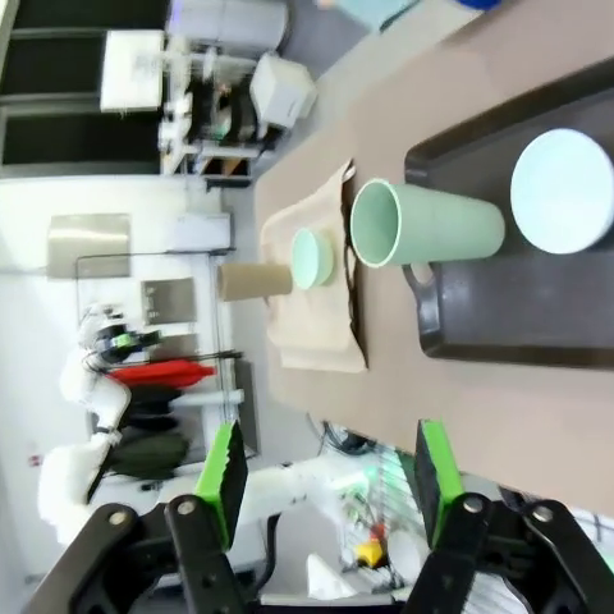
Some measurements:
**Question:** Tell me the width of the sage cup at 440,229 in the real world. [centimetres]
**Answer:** about 7.3 centimetres

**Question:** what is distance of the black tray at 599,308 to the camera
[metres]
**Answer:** about 0.396 metres

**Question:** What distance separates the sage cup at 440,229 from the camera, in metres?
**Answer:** about 0.437 metres

